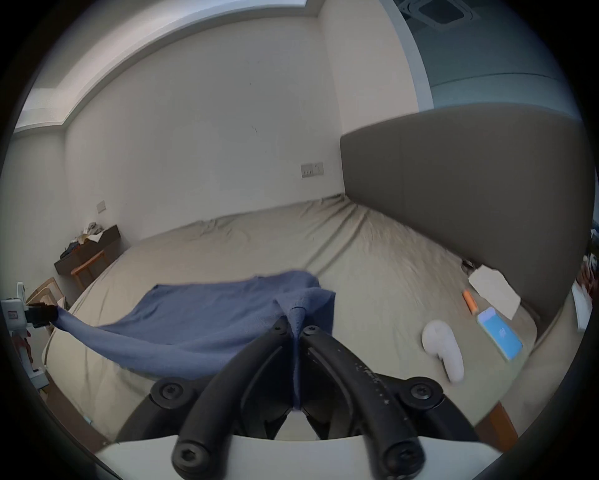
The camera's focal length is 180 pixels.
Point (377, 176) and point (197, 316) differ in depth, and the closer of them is point (197, 316).
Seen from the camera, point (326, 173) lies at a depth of 1.38 m.
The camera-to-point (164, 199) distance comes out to 1.21 m.
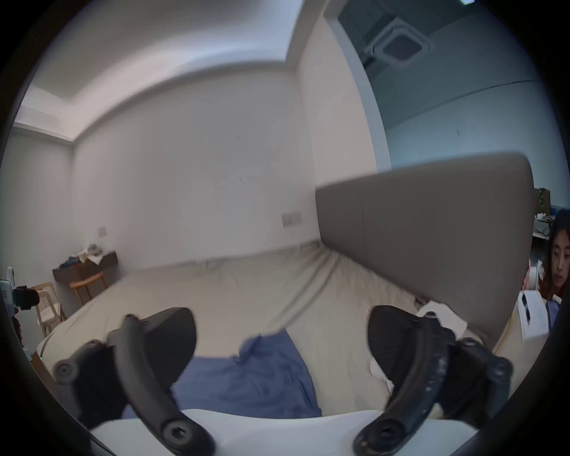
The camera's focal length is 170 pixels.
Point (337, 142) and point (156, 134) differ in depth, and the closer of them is point (337, 142).
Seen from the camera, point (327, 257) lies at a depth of 1.29 m.
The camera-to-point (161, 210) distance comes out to 1.30 m.
